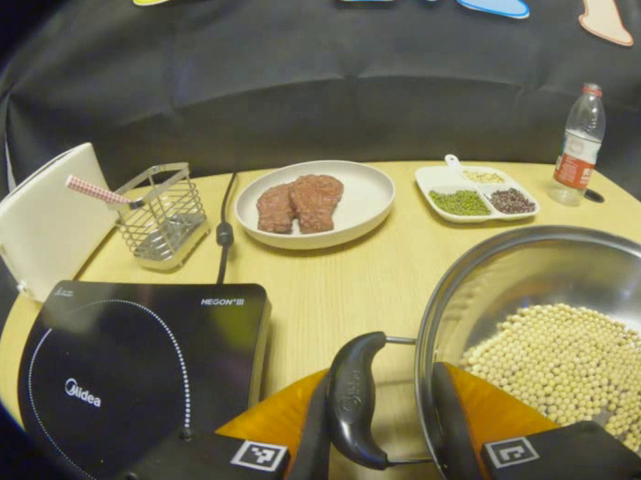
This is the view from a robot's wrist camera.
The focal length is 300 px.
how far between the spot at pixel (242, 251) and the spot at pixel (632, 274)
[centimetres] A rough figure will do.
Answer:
About 44 centimetres, straight-line.
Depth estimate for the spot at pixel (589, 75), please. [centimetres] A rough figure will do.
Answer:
The depth is 32 centimetres.
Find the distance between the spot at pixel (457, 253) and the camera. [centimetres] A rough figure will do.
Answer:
Maybe 31 centimetres.
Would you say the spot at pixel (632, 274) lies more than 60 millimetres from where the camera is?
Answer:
yes
